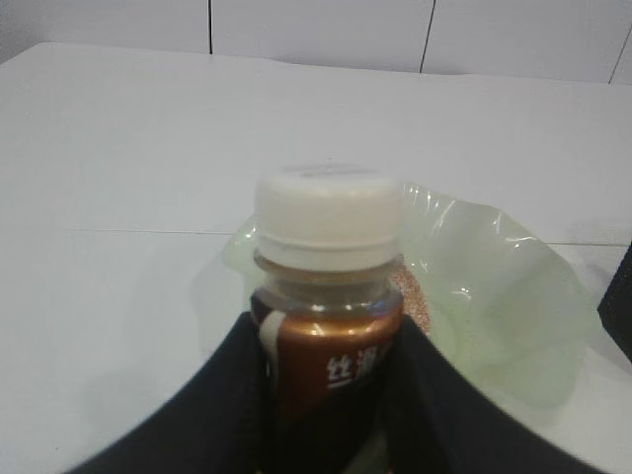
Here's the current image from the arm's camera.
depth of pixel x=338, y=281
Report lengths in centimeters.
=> 9 cm
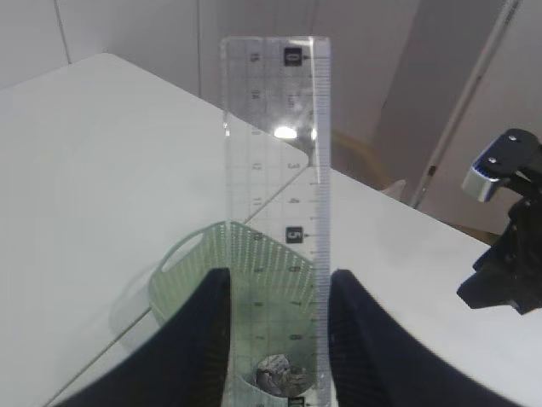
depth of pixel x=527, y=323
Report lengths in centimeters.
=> 58 cm
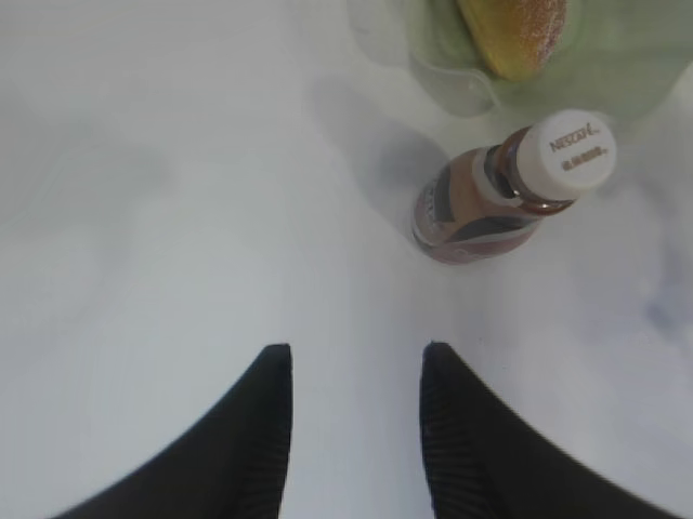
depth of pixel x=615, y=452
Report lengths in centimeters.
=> 35 cm
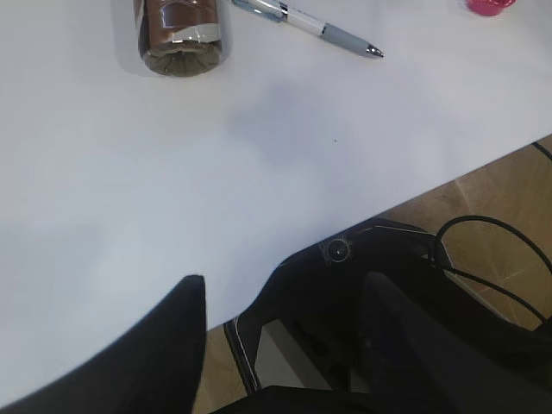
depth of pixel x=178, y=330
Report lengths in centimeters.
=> 9 cm
